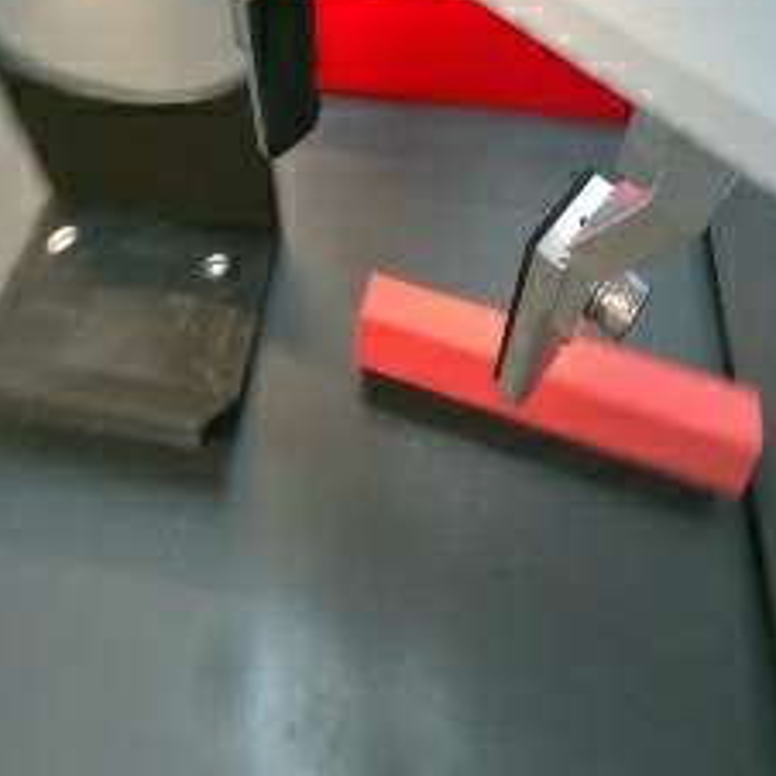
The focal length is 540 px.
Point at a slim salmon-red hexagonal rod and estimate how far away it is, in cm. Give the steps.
Location: (691, 427)
Endpoints: (361, 315), (759, 448)
Span in the image = √((759 - 361)² + (448 - 315)²) = 420 px
True span ≈ 14.8 cm
Distance from the camera = focal length × true span / span in the image = 540 × 14.8 / 420 = 19.0 cm
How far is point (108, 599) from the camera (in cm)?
19.4
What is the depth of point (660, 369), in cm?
20.1
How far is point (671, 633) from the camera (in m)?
0.19
